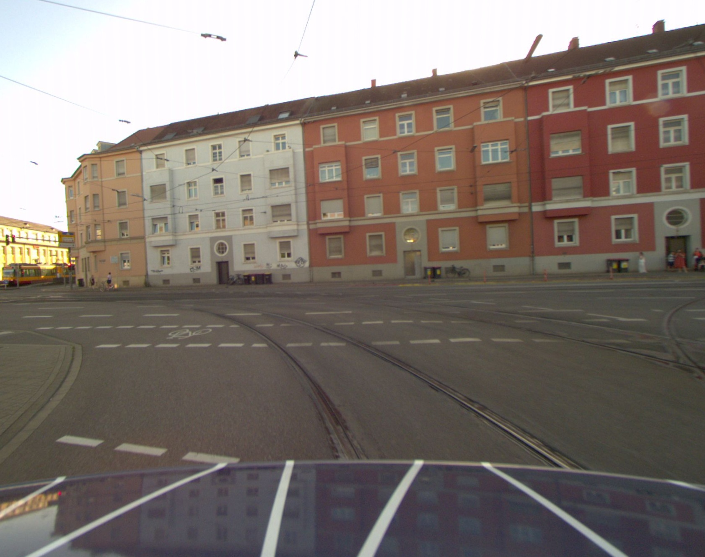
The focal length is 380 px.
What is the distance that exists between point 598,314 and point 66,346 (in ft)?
42.7

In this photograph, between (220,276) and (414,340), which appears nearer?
(414,340)

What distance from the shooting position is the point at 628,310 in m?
11.3

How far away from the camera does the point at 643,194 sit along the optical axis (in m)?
31.4

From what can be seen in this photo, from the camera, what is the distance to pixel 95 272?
132 feet

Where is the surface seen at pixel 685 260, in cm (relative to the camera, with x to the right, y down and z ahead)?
(2214, -125, 3021)

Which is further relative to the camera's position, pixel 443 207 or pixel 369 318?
pixel 443 207

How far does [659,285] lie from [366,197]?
21.0 metres

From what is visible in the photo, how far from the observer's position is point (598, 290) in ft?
55.6

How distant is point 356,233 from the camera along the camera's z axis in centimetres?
3444

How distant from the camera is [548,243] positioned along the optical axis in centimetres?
3247

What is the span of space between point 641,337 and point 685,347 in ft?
2.48

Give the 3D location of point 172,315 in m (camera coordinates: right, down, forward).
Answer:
(-6.72, 1.39, 13.26)

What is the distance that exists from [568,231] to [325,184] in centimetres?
1943

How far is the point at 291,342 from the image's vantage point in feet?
27.2

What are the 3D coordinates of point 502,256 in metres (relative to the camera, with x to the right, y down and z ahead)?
(11.56, -1.81, 32.96)

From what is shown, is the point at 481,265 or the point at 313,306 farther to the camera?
the point at 481,265

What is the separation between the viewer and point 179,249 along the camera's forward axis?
122 feet

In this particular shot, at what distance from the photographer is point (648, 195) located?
31.4 meters

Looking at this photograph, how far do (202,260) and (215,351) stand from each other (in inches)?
1257

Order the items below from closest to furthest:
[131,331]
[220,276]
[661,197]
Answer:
[131,331]
[661,197]
[220,276]

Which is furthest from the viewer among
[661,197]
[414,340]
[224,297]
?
[661,197]

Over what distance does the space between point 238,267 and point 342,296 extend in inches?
824
